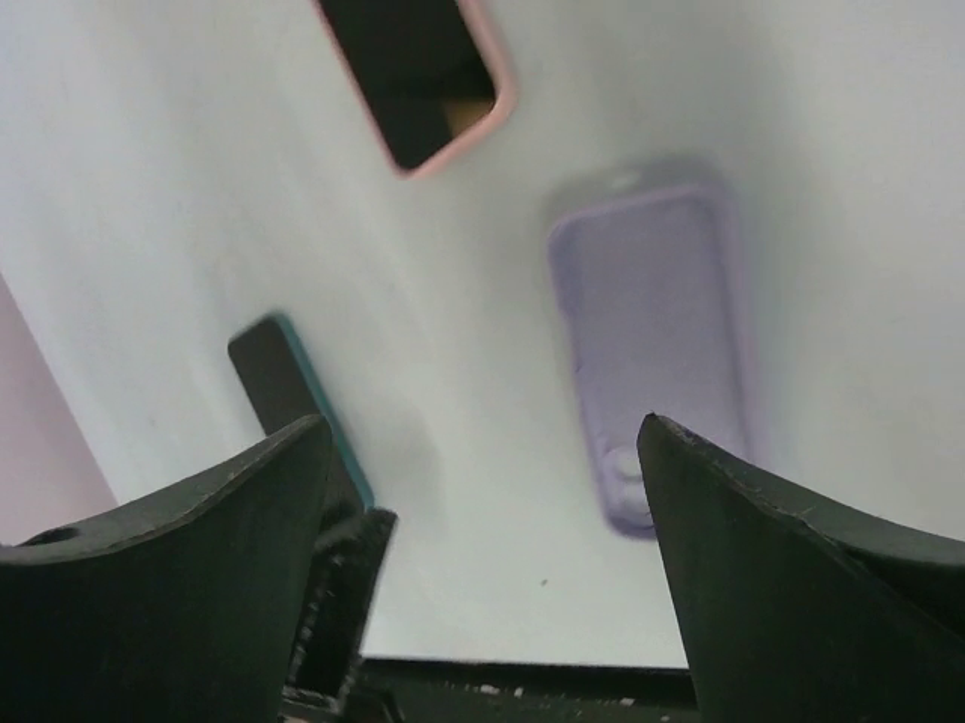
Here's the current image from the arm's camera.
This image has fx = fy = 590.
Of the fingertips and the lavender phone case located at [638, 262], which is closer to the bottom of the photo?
the fingertips
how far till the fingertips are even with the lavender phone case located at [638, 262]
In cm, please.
10.2
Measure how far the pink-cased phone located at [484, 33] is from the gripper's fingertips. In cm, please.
17.0
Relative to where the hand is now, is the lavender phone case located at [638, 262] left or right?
right
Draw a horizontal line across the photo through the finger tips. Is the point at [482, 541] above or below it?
below
